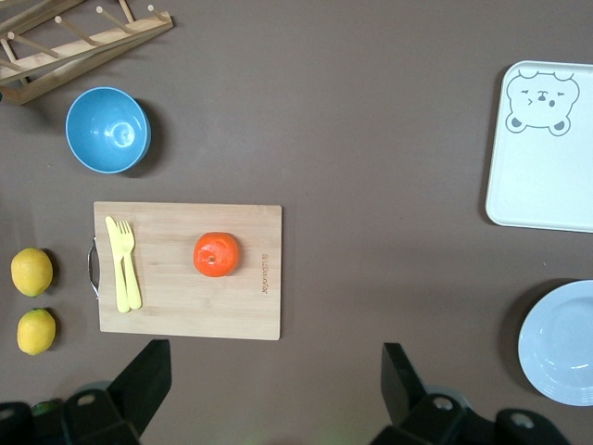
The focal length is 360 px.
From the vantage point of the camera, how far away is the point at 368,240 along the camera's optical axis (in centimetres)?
62.3

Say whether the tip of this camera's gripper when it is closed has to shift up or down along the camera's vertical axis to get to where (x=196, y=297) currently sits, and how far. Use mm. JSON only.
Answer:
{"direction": "down", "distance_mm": 63}

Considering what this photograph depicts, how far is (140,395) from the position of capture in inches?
4.86

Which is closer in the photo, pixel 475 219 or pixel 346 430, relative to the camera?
pixel 475 219

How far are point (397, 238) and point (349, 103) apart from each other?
243 mm

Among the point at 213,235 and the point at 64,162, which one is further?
the point at 64,162

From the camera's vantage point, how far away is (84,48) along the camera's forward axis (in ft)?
1.822

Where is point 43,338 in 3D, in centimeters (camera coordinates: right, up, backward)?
(-45.5, -19.9, -63.2)

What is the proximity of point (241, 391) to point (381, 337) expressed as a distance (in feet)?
0.910

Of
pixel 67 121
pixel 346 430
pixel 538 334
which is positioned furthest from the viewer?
pixel 346 430

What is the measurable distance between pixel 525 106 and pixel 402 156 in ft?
0.699

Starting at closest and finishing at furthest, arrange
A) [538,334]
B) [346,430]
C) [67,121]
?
[67,121], [538,334], [346,430]

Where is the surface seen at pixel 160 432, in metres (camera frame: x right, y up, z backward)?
(-0.266, -0.395, -0.683)

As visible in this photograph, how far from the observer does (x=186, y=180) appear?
624 mm

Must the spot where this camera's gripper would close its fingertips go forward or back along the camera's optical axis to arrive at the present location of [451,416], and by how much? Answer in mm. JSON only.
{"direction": "back", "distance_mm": 64}

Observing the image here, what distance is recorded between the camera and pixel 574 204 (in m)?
0.596

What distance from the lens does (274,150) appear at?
612mm

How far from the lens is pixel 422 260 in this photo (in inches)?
24.52

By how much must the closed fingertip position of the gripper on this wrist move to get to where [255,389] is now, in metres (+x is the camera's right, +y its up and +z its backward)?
(-0.072, -0.241, -0.499)

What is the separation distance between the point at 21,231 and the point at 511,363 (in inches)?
36.15

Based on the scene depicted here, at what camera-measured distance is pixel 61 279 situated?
2.147 feet

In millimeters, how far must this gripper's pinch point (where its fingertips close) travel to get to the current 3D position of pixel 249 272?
469

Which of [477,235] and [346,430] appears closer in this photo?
[477,235]

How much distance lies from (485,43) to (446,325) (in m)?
0.479

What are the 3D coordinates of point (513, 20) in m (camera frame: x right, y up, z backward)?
(0.344, 0.330, -0.572)

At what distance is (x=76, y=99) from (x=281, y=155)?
33.6 cm

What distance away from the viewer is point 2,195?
641 millimetres
